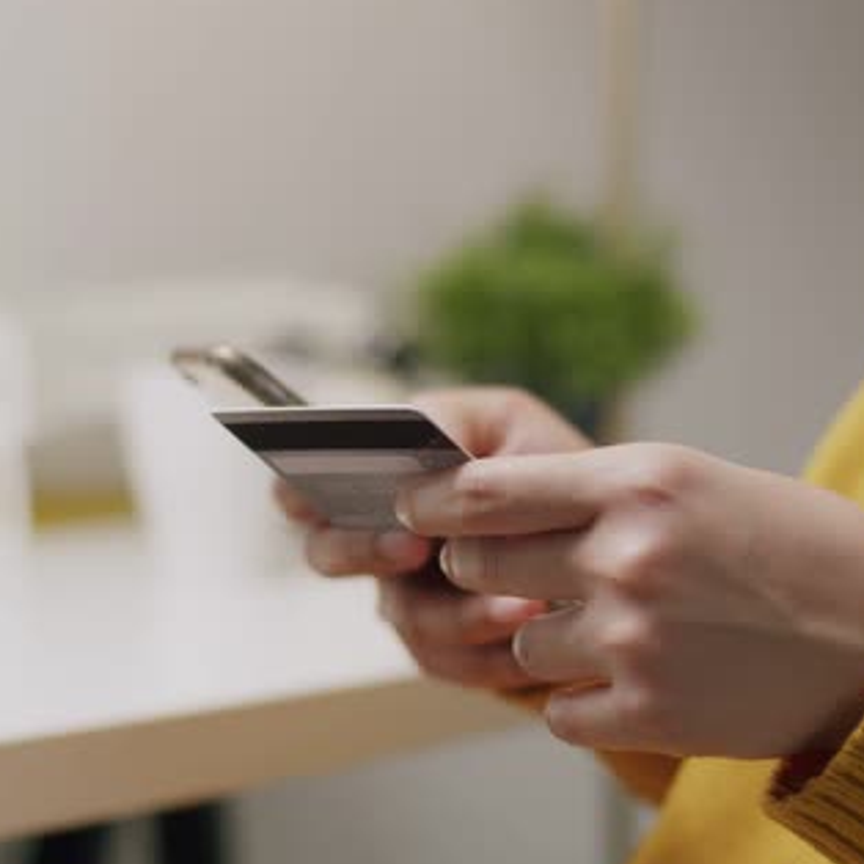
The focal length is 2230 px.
From the camera, how far is the point at (796, 31)? Report lengths in feet. Format: JSON
Answer: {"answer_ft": 5.7}
For this image, determine the depth of the green potted plant. Report lengths in feet. Format: JSON
Answer: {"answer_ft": 4.4}
How far does the green potted plant located at (551, 309) sit from the smartphone located at (323, 438)? Report lengths in feet. Format: JSON
Answer: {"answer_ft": 2.2}
From the camera's point of view, is the smartphone more than 1.3 feet away? Format: JSON
Answer: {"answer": true}
From the camera, how far is the point at (133, 760)? Report lengths in feet. Format: JSON
Answer: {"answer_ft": 2.9}
Q: distance between the point at (796, 31) and the point at (670, 193)? Report lengths in feet. Format: JSON
Answer: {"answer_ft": 0.6}
